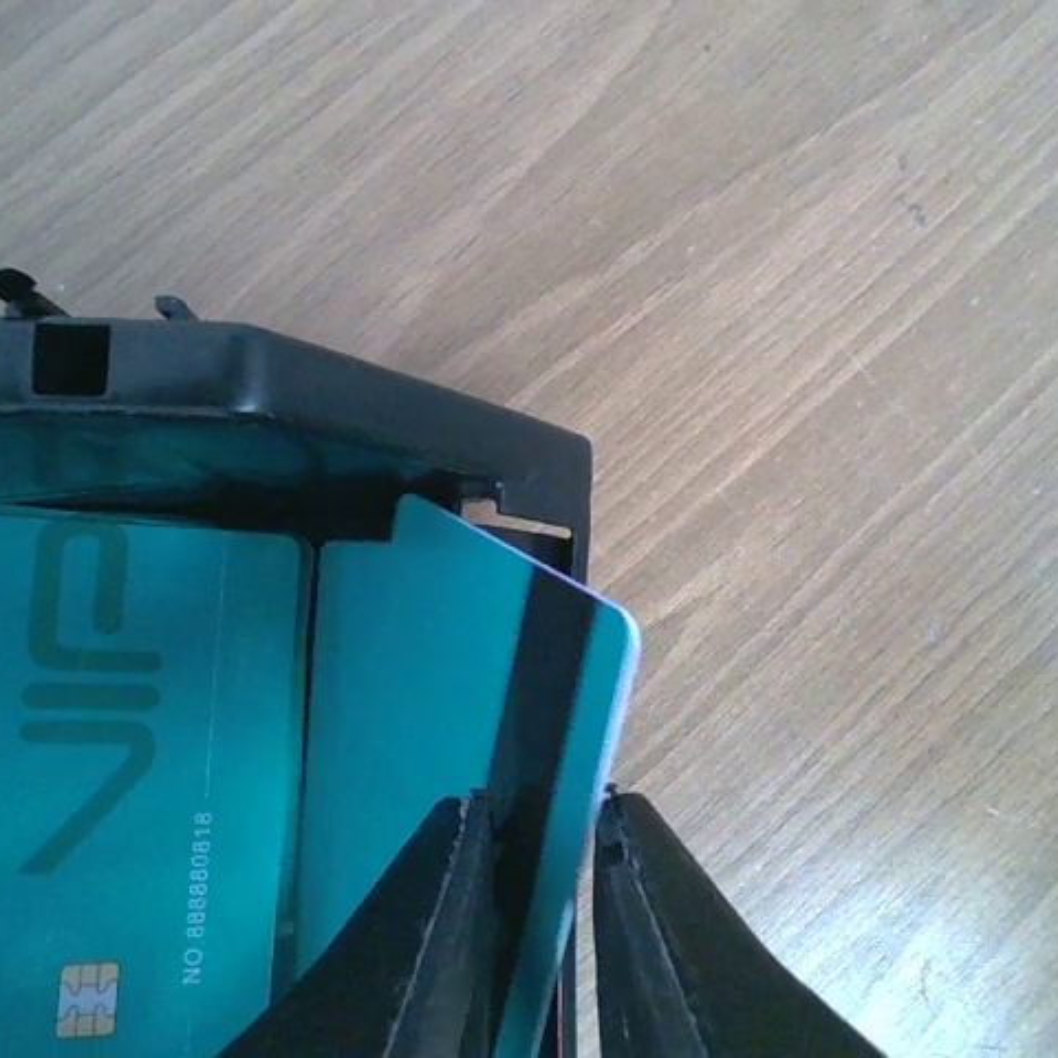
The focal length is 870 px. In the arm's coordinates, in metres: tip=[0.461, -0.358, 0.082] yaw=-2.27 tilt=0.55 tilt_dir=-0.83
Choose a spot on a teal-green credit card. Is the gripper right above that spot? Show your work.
Teal-green credit card: at (106, 759)
Where the gripper would land: (543, 848)
Gap right in the picture ≈ -0.063 m
Gap up in the picture ≈ 0.006 m
Picture right, in the arm's axes = (cos(yaw), sin(yaw)) = (cos(-2.27), sin(-2.27)) = (-0.644, -0.765)
Picture up, in the arm's axes = (-sin(yaw), cos(yaw)) = (0.765, -0.644)
Move = gap right * picture right + gap up * picture up = -0.063 * (-0.644, -0.765) + 0.006 * (0.765, -0.644) = (0.045, 0.044) m
Target = tip + move = (0.461, -0.358) + (0.045, 0.044) = (0.506, -0.314) m
Length of the move = sqrt(0.045^2 + 0.044^2) = 0.063 m
Lined up (within 0.02 m)? 0.063 >= 0.02, so no
